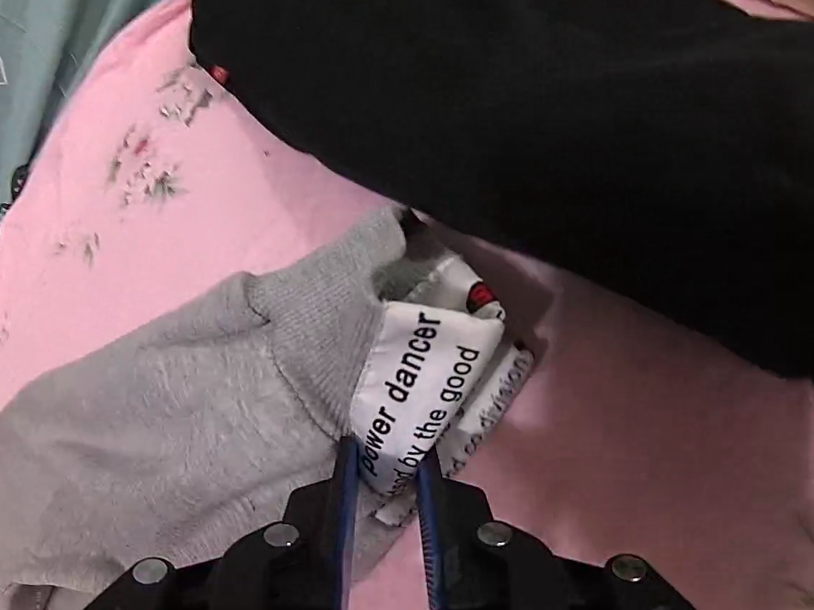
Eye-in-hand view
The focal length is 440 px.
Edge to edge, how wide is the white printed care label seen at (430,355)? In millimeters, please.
27 mm
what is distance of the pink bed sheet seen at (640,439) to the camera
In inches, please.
4.1 in
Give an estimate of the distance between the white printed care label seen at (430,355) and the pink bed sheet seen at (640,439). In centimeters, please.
6.4 cm
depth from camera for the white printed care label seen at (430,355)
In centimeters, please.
11.1 cm
